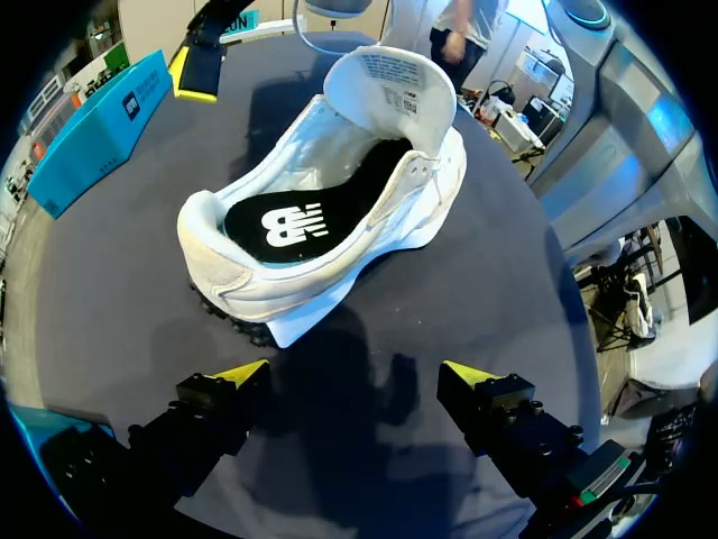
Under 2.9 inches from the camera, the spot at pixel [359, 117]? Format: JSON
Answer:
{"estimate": false}
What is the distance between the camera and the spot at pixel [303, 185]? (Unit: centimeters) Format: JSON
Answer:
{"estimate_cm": 15.2}
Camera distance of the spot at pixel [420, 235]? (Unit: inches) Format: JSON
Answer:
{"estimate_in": 8.1}
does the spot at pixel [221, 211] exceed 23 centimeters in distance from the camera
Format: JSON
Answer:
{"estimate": false}
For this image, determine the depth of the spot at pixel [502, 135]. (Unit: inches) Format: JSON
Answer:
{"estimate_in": 63.8}
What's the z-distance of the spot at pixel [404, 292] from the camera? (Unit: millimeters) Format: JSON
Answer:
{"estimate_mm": 203}
